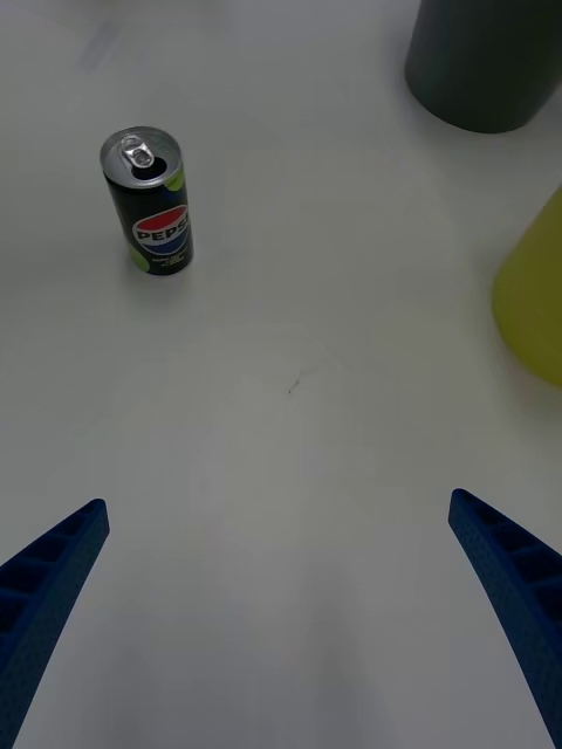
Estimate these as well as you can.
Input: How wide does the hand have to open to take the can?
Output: About 5.0 centimeters.
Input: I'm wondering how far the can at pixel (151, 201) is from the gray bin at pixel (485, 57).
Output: About 34.3 centimeters apart.
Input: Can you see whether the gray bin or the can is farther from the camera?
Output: The gray bin is further.
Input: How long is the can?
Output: Maybe 11.0 centimeters.
